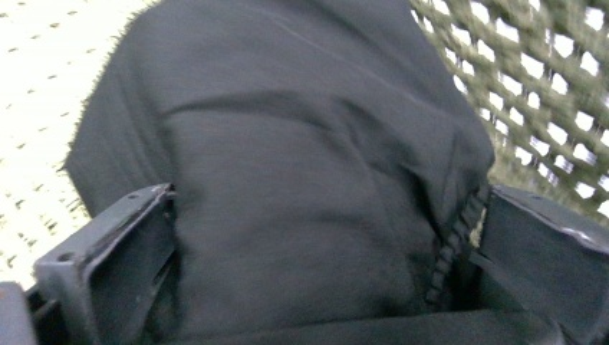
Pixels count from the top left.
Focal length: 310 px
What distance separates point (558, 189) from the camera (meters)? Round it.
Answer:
0.16 m.
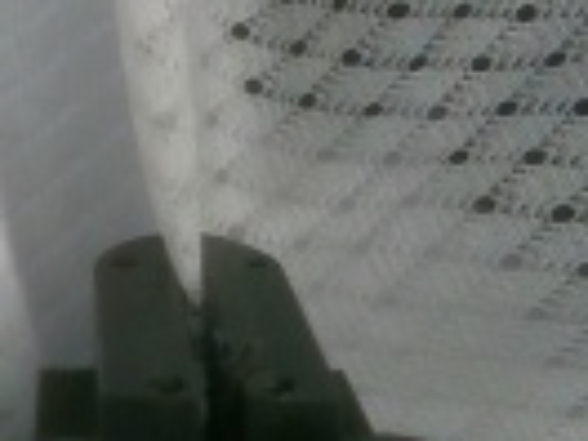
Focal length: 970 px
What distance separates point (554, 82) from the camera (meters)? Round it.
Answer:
0.13 m.
